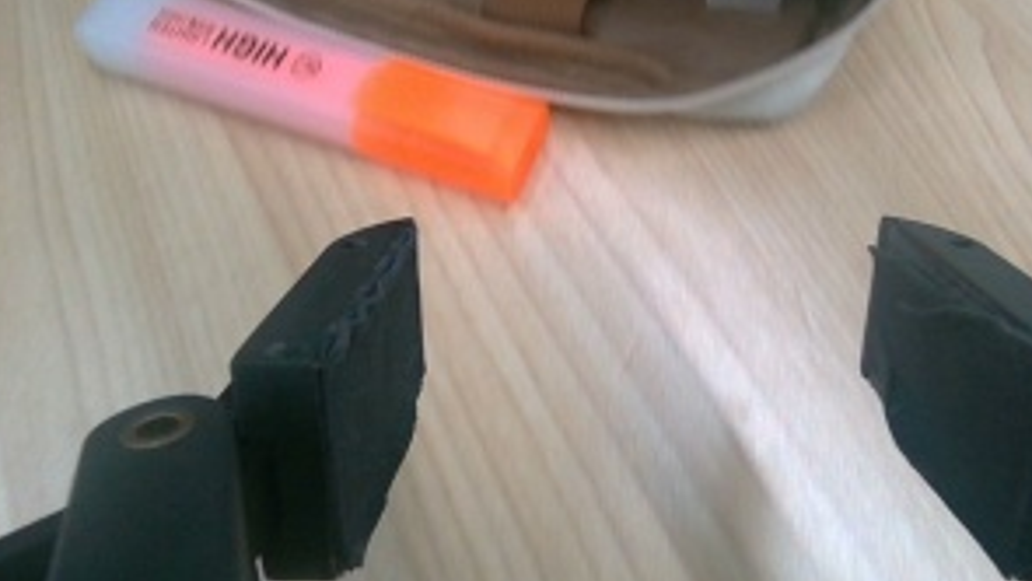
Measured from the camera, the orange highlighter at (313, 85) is 175 millimetres away.
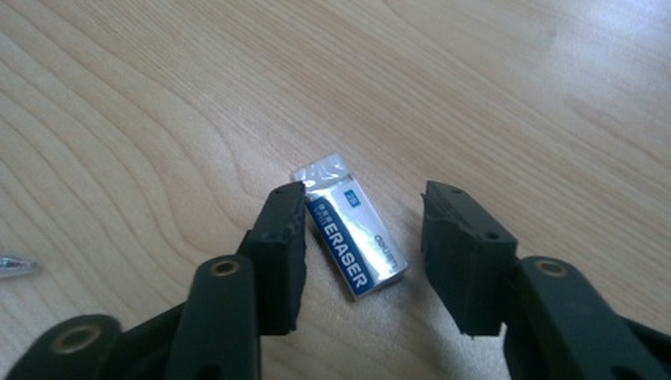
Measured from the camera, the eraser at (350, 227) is 105 millimetres away.
